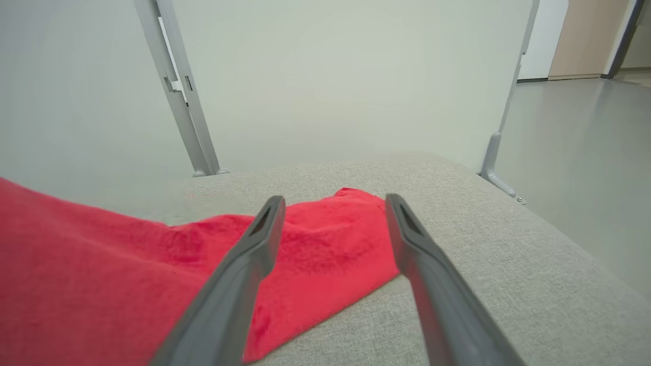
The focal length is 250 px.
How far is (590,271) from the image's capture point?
0.229 meters

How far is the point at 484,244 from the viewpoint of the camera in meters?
0.266

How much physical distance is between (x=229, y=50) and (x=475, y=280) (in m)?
0.674

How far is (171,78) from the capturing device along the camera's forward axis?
0.625 metres

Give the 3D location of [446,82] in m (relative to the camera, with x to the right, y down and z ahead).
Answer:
(0.367, -0.304, 0.752)

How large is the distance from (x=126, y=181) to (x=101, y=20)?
41.6 centimetres

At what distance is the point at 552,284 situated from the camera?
0.218 metres

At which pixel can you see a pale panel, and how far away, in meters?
(331, 77), 0.682 meters

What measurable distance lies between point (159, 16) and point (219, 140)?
1.040ft

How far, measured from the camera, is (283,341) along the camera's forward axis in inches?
7.35

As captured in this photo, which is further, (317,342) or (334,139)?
(334,139)

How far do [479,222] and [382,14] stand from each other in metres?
0.583

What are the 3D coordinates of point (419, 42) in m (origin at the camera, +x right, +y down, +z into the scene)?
(0.259, -0.386, 0.682)

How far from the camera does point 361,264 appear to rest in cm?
23.6

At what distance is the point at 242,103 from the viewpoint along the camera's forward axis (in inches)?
26.53

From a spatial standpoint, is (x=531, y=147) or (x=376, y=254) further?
(x=531, y=147)

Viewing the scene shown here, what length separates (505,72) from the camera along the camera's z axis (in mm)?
772

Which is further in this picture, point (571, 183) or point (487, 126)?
point (571, 183)
